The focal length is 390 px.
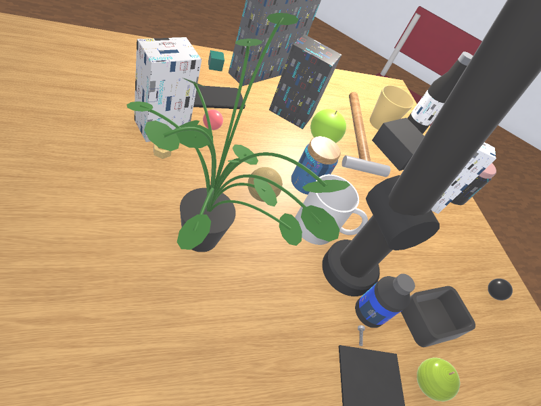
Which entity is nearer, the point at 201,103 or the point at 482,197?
the point at 201,103

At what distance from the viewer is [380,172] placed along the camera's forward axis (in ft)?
2.948

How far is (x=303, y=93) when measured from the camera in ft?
2.869

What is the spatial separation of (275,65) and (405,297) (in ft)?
2.190

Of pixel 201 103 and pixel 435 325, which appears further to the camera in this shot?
pixel 201 103

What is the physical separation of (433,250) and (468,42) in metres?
1.560

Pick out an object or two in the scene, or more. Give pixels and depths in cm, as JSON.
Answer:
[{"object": "box", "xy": [166, 80], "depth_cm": 67.4}, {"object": "jar", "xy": [316, 161], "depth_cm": 73.7}, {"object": "bottle", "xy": [437, 95], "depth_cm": 96.8}]

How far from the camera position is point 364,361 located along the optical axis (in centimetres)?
61.7

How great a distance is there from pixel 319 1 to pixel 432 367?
0.813 metres

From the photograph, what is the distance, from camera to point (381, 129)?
95.8 centimetres

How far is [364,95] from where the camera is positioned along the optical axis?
111.5cm

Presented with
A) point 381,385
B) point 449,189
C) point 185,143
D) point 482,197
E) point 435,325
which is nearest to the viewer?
point 185,143

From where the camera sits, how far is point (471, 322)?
677 millimetres

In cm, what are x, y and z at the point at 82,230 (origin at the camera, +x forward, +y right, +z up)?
(61.7, -29.7, -4.3)

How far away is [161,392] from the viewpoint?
1.680 feet

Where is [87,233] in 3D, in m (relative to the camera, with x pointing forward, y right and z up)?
(0.616, -0.289, -0.049)

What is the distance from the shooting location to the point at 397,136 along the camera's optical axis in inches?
36.60

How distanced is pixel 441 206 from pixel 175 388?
0.667 meters
